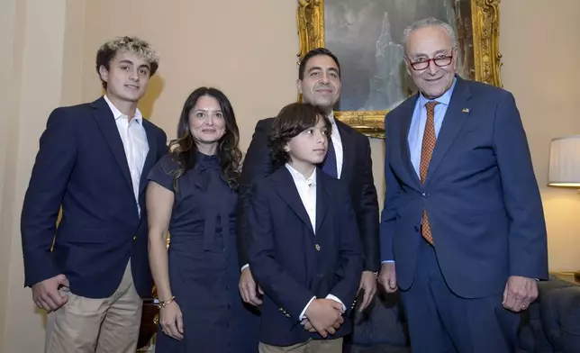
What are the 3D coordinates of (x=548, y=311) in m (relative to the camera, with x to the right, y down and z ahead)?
(1.13, 0.59, 2.04)

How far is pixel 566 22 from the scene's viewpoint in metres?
3.17

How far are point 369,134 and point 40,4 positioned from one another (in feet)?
7.12

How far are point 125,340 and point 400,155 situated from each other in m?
1.40

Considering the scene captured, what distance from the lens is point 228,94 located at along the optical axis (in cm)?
316

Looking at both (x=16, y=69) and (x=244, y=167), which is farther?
(x=16, y=69)

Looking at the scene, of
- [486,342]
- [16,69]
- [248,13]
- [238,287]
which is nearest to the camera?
[486,342]

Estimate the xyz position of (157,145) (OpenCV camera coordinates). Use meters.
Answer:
(-0.61, -0.14, 2.16)

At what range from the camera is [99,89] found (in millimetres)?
3092

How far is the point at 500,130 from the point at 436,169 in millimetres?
256

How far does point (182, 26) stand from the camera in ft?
10.4

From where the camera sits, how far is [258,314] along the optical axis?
6.40 ft

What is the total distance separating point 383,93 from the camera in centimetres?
305

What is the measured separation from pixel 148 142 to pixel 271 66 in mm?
1299

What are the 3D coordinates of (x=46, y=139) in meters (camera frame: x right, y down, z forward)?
(-0.98, -0.15, 1.89)

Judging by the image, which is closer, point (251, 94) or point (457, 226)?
point (457, 226)

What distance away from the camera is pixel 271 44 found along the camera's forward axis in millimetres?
3178

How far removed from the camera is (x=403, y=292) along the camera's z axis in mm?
1846

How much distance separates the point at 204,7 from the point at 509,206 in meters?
2.40

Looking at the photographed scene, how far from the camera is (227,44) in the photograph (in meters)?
3.17

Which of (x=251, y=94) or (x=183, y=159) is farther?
(x=251, y=94)

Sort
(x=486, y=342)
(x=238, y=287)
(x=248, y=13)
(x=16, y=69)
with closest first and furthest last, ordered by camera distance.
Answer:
1. (x=486, y=342)
2. (x=238, y=287)
3. (x=16, y=69)
4. (x=248, y=13)

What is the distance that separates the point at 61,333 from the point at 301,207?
1.06 metres
